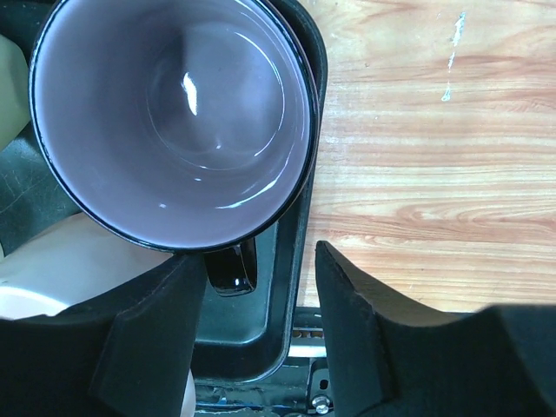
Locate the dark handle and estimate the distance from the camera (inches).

233,269, 5.6 inches

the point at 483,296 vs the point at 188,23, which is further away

point at 483,296

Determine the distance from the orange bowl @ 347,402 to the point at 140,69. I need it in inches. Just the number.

not in frame

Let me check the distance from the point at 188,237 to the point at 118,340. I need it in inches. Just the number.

2.3

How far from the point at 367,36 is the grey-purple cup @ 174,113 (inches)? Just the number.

4.1

